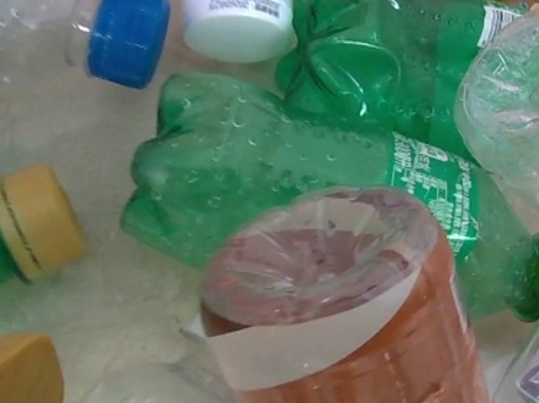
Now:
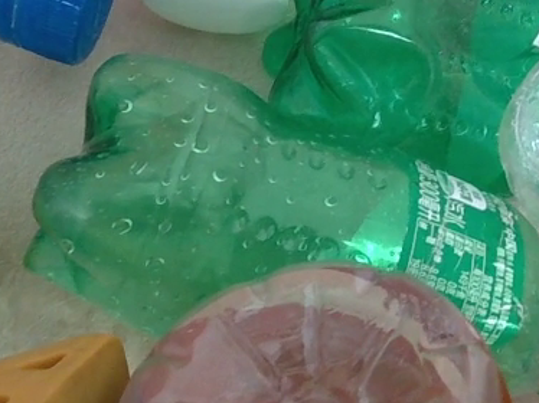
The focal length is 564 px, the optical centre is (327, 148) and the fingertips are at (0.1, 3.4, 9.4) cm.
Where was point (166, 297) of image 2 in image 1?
[223, 226]
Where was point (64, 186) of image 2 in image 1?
[151, 154]
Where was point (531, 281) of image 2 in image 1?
[484, 207]
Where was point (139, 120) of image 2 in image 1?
[195, 111]
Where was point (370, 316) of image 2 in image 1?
[359, 212]
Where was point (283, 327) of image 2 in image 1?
[302, 226]
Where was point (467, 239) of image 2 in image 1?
[432, 178]
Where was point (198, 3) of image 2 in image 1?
[226, 39]
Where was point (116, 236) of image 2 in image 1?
[187, 184]
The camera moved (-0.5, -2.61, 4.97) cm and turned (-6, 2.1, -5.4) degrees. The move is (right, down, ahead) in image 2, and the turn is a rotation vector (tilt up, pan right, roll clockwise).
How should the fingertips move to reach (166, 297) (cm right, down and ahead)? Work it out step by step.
Same point in image 1: (223, 226)
Lens distortion: small
Corrected for the turn = (223, 226) rotated by (6, -2.1, 5.4) degrees = (198, 156)
Shift in y = 156 - 297 = -141 px
Pixels from centre = 156 - 148 = 8 px
Depth = (focal length · move down - pixels from centre · move ahead) / shift = (564 · (-2.61) - 8 · 4.97) / (-141) = (-1472.04 - 39.76) / (-141) = -1511.8 / (-141) = 10.7 cm
Right of the camera = (x - centre x) · depth / focal length = (166 - 327) · 10.7 / 564 = -3.1 cm
Down from the camera = (y - centre y) · depth / focal length = (297 - 148) · 10.7 / 564 = 2.8 cm
From the fingertips = (right, down, depth) - fingertips = (-3.1, 2.8, 10.7) - (0.1, 3.4, 9.4) = (-3.2, -0.6, 1.3) cm
Would the fingertips close on that exact spot? maybe
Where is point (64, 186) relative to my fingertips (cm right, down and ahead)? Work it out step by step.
Same point in image 1: (151, 154)
Lens distortion: small
Corrected for the turn = (151, 154) rotated by (6, -2.1, 5.4) degrees = (130, 77)
Shift in y = 77 - 186 = -109 px
Pixels from centre = 77 - 148 = -71 px
Depth = (focal length · move down - pixels from centre · move ahead) / shift = (564 · (-2.61) - (-71) · 4.97) / (-109) = (-1472.04 - (-352.87)) / (-109) = -1119.17 / (-109) = 10.3 cm
Right of the camera = (x - centre x) · depth / focal length = (64 - 327) · 10.3 / 564 = -4.8 cm
Down from the camera = (y - centre y) · depth / focal length = (186 - 148) · 10.3 / 564 = 0.7 cm
From the fingertips = (right, down, depth) - fingertips = (-4.8, 0.7, 10.3) - (0.1, 3.4, 9.4) = (-4.9, -2.7, 0.9) cm
Would the fingertips close on that exact spot? no
